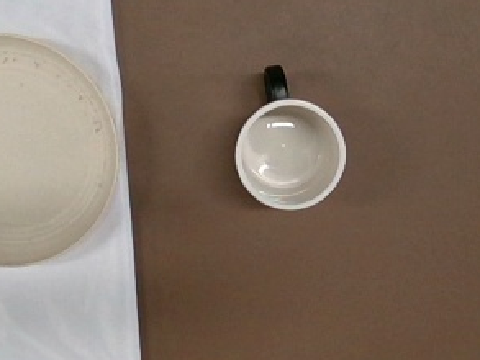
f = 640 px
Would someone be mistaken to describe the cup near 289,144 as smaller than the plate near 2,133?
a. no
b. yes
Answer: a. no
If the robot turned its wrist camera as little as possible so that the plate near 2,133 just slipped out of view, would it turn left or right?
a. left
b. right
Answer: b. right
